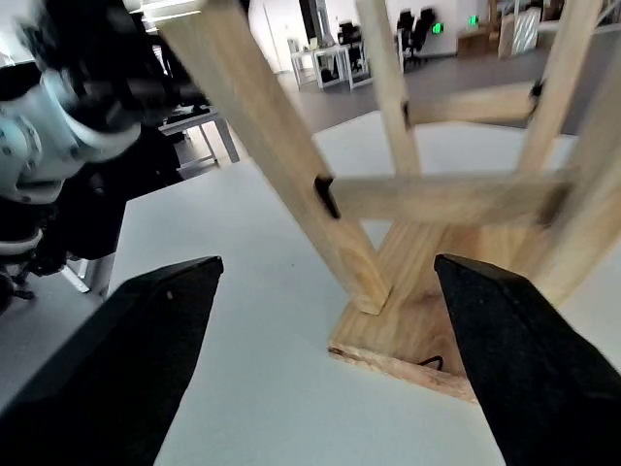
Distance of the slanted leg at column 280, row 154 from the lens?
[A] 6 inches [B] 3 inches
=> A
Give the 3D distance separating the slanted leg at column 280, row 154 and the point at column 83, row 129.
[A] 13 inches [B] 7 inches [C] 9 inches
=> B
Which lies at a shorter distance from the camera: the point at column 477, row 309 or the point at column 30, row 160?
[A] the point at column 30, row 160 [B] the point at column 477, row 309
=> B
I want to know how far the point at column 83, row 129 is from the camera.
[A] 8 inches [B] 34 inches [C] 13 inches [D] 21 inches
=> A
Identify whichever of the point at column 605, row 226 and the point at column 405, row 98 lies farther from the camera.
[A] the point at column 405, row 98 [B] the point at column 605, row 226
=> A
